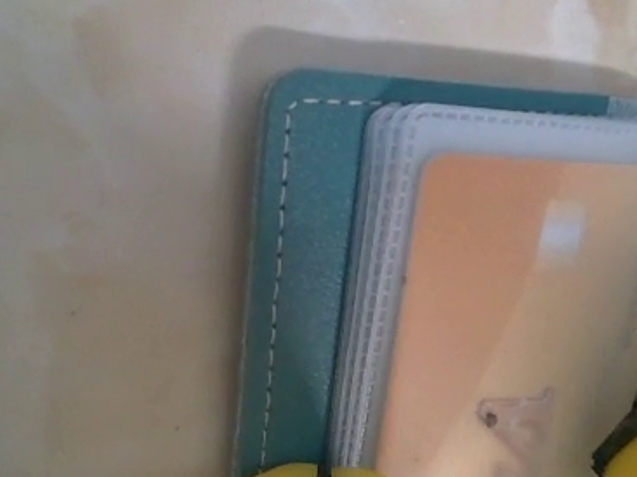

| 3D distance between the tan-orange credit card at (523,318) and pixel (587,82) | 1.6 inches |
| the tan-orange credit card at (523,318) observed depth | 3.9 inches |
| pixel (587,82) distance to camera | 4.3 inches |
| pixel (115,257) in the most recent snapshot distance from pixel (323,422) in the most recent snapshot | 1.4 inches |
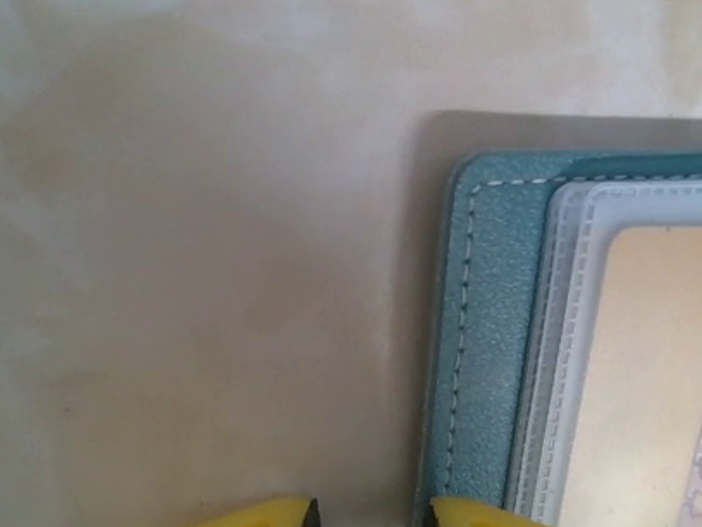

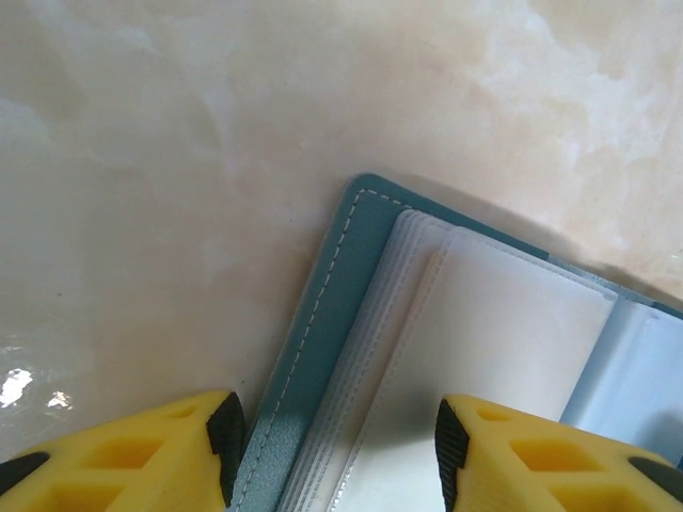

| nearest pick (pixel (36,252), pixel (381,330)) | pixel (36,252) |
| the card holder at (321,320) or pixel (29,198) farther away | the card holder at (321,320) |
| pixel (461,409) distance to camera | 3.2 inches |
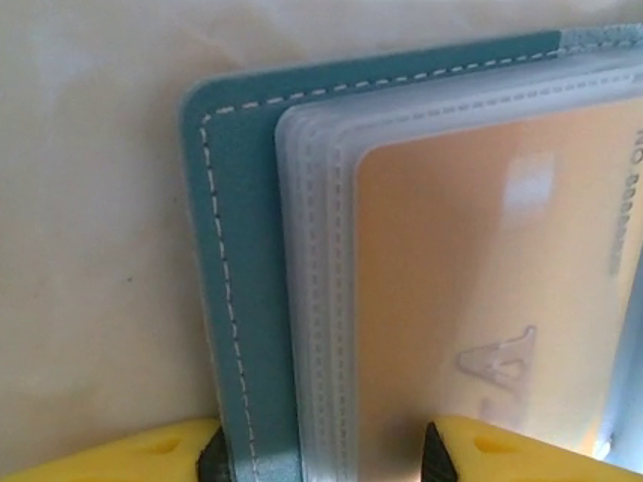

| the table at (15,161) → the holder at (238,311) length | 1.3 inches |
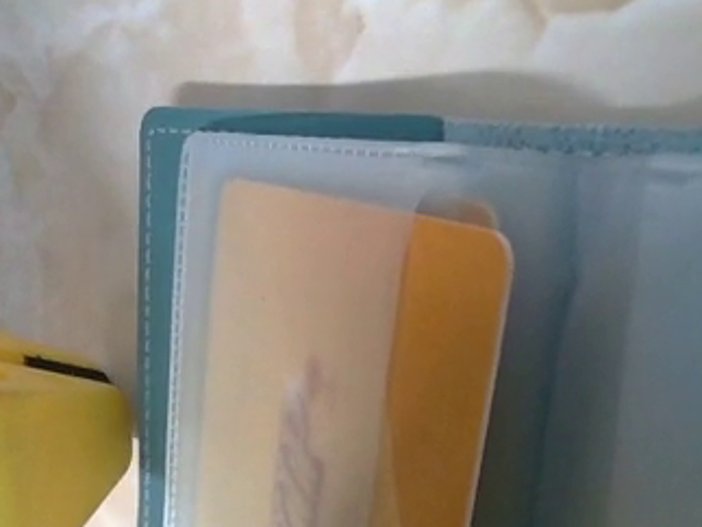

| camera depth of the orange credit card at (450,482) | 3.1 inches |
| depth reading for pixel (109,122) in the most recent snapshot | 6.2 inches |
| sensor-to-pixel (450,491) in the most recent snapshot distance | 3.1 inches |
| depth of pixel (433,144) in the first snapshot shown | 3.3 inches |
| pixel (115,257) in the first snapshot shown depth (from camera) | 3.1 inches |
